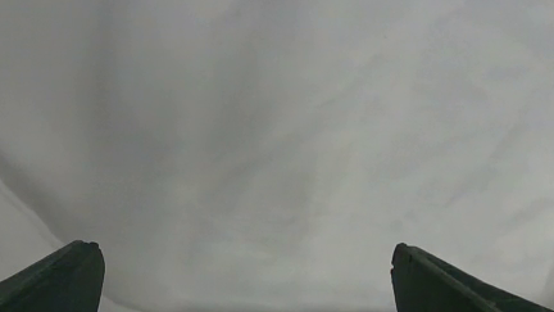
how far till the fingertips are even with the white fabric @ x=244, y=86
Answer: Roughly 3.0 inches ahead of the tips.
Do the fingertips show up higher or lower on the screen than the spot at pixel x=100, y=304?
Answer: The fingertips are higher in the photo.
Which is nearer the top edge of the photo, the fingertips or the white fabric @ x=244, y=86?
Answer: The white fabric @ x=244, y=86 is nearer the top of the photo than the fingertips.
